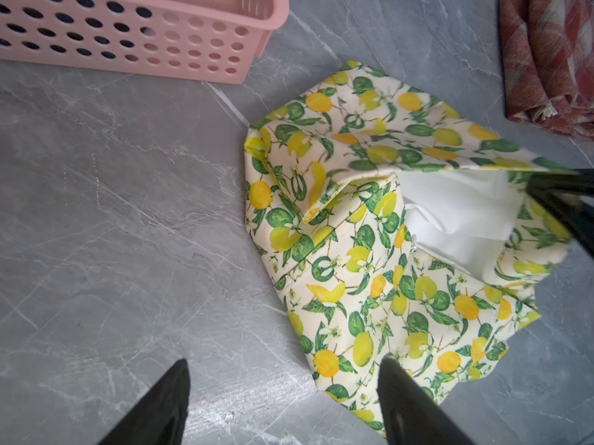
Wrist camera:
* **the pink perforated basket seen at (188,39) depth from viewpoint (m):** 0.179
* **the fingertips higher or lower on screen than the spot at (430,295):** lower
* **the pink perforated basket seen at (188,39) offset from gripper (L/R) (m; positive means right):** -0.064
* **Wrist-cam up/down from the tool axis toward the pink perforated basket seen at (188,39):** up
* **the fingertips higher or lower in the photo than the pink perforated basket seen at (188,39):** lower
